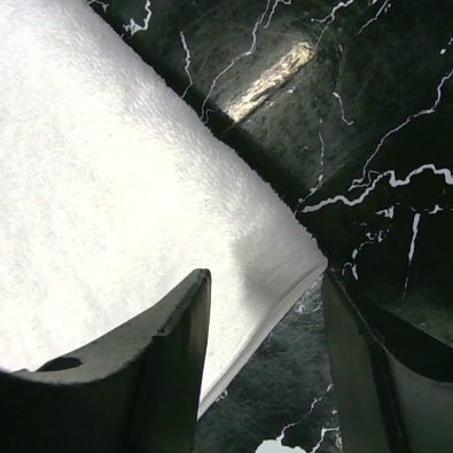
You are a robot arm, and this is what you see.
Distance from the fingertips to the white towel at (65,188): 12 cm.
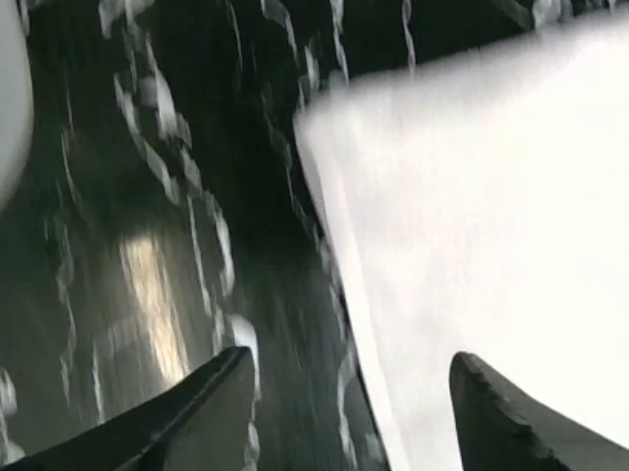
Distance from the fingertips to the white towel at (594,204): 16 cm.
